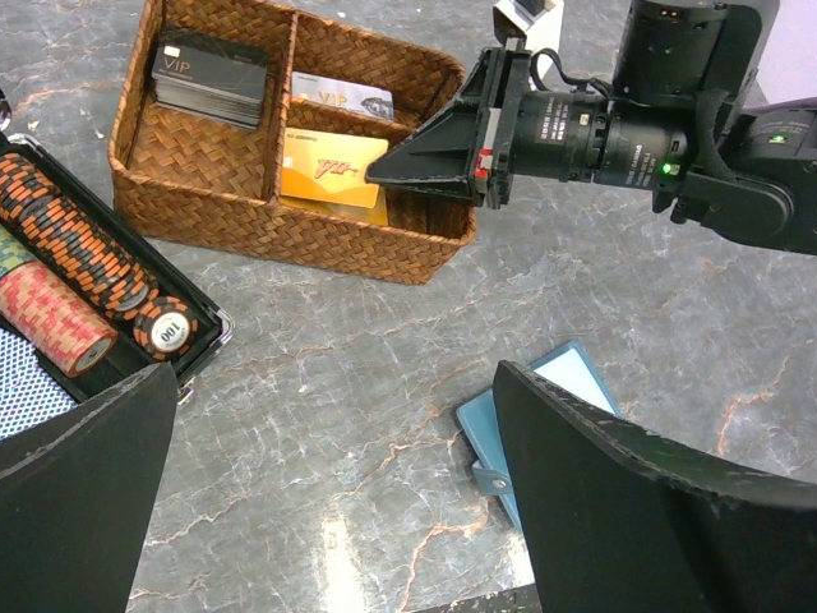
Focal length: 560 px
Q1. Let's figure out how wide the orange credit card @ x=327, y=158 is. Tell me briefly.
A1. Maybe 6.5 centimetres.

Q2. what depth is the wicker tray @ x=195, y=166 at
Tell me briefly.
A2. Roughly 44.6 centimetres from the viewpoint.

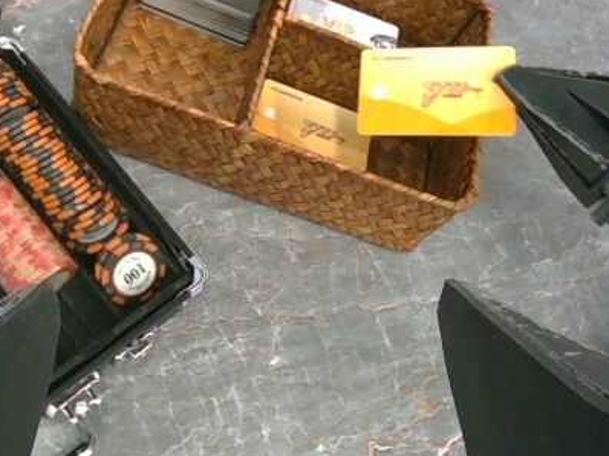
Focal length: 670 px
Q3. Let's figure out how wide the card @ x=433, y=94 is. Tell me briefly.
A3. Maybe 5.1 centimetres.

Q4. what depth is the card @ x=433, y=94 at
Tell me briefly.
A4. Roughly 37.1 centimetres from the viewpoint.

